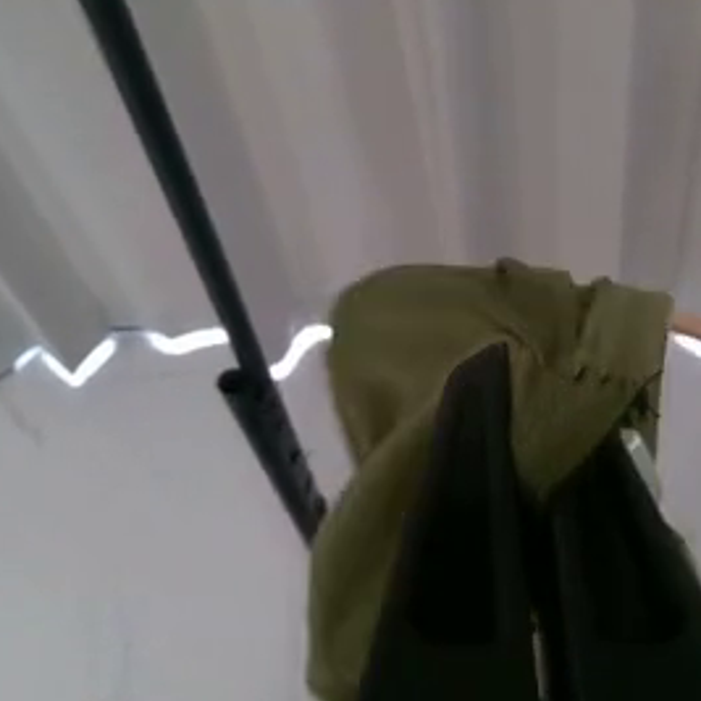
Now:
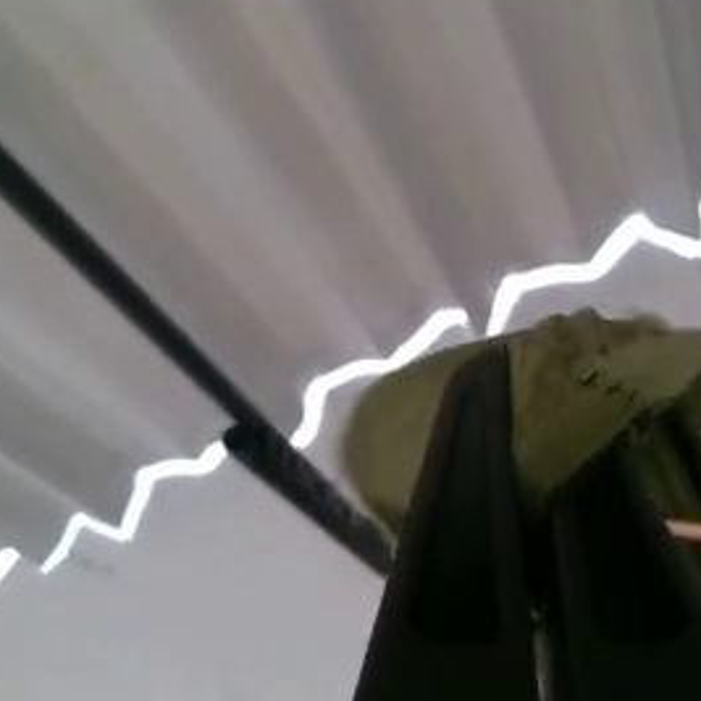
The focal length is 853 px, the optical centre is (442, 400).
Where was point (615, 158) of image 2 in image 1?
[676, 237]
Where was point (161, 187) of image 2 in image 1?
[241, 90]
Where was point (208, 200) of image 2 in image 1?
[281, 121]
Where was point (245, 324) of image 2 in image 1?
[266, 250]
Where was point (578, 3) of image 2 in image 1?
out of view
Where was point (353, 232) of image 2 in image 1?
[405, 206]
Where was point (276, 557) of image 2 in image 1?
[207, 483]
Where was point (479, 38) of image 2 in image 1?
[600, 74]
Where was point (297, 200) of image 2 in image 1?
[366, 155]
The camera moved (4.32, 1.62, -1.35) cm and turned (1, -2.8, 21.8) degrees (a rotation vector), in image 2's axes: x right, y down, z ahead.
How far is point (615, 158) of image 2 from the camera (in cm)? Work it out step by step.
In image 1: (676, 237)
Lens distortion: small
Corrected for the turn = (676, 237) rotated by (-1, 2.8, -21.8) degrees = (644, 166)
Shift in x = 644 − 615 = 29 px
Pixels from centre = 644 − 442 = 202 px
Depth = (focal length × move right − pixels from centre × move ahead) ÷ shift = (853 × 4.32 − 202 × (-1.35)) ÷ 29 = (3684.96 − (-272.7)) ÷ 29 = 3957.66 ÷ 29 = 136.5 cm
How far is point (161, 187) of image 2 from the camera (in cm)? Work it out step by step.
In image 1: (241, 90)
Lens distortion: small
Corrected for the turn = (241, 90) rotated by (-1, 2.8, -21.8) degrees = (189, 197)
Shift in x = 189 − 161 = 28 px
Pixels from centre = 189 − 442 = -253 px
Depth = (focal length × move right − pixels from centre × move ahead) ÷ shift = (853 × 4.32 − (-253) × (-1.35)) ÷ 28 = (3684.96 − 341.55) ÷ 28 = 3343.41 ÷ 28 = 119.4 cm
